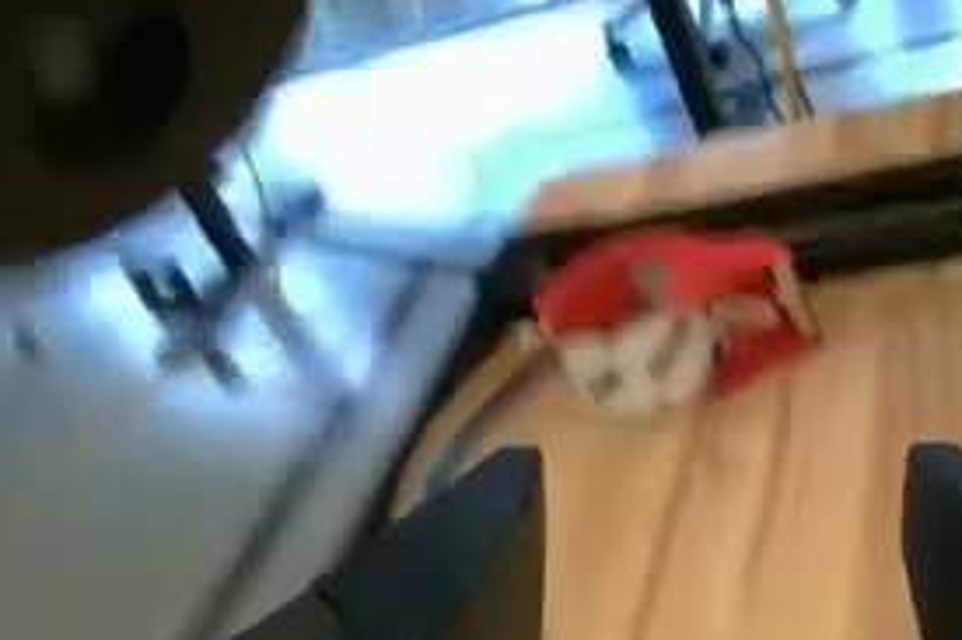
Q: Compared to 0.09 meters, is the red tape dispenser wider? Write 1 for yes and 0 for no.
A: 1
